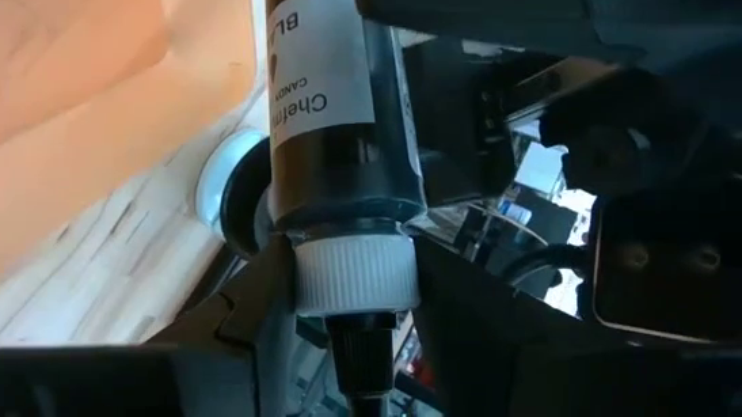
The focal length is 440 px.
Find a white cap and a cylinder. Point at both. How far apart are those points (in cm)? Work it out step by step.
White cap: at (354, 268), depth ≈ 9.4 cm
Cylinder: at (345, 193), depth ≈ 9.8 cm
Offset across the image ≈ 1.6 cm
Depth offset = 9.8 - 9.4 = 0.4 cm
Total distance = √(offset across the image² + depth offset²) = √(1.6² + 0.4²) = 1.6 cm
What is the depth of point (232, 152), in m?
0.395
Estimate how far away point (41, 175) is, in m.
0.257
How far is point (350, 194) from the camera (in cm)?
9.8
